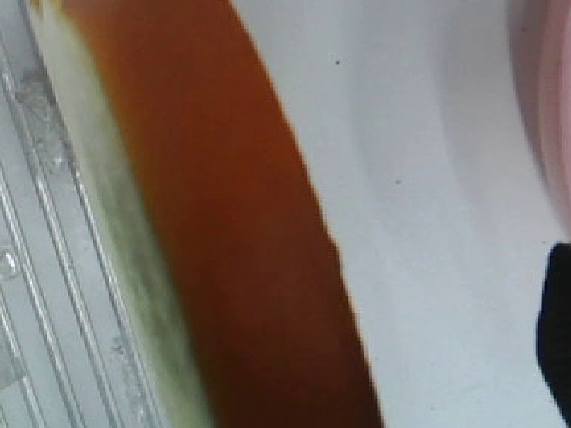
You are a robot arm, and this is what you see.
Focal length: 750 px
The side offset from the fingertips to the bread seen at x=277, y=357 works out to 0.4 cm to the right.
